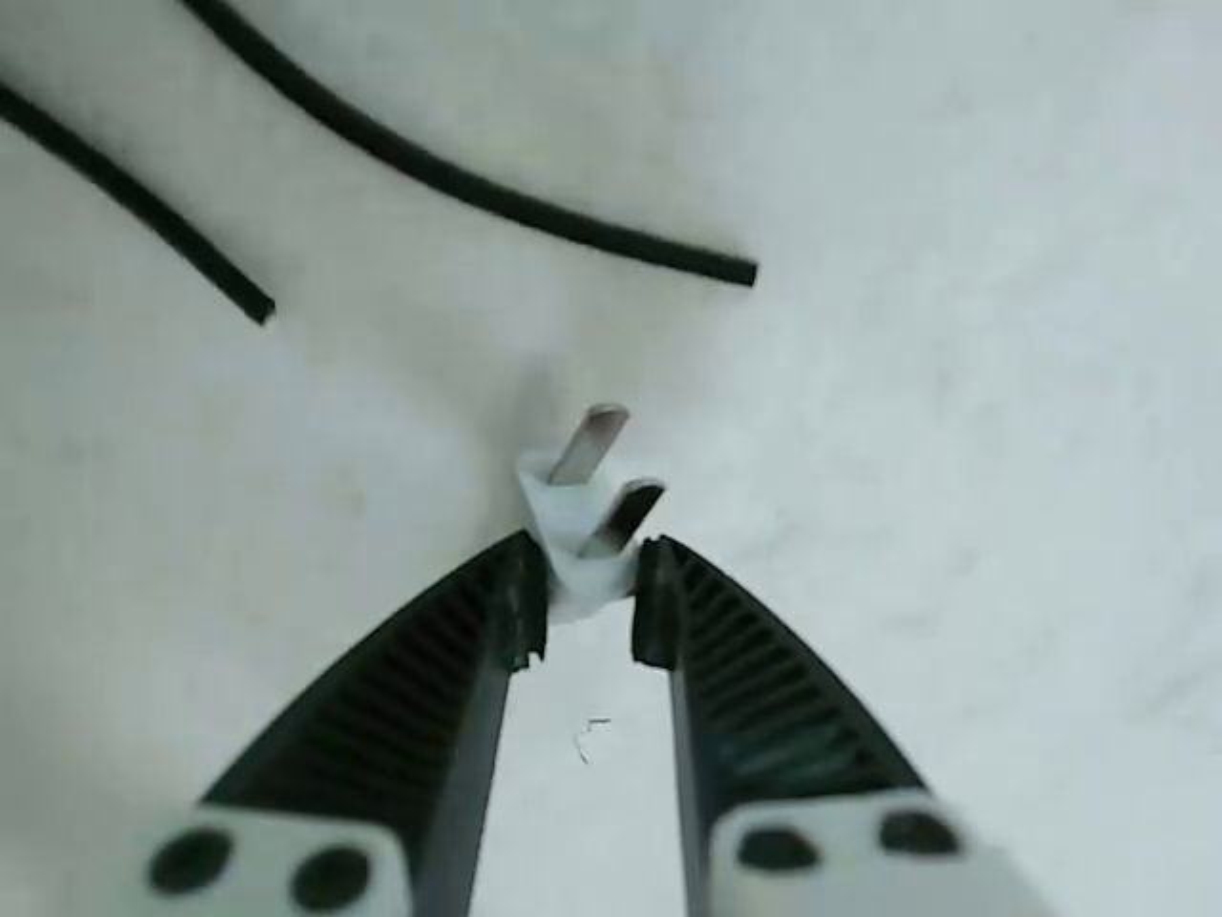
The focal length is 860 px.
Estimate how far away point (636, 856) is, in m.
0.184
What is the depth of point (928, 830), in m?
0.076
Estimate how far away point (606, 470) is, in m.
0.135
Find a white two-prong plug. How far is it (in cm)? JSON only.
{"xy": [583, 520], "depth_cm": 13.1}
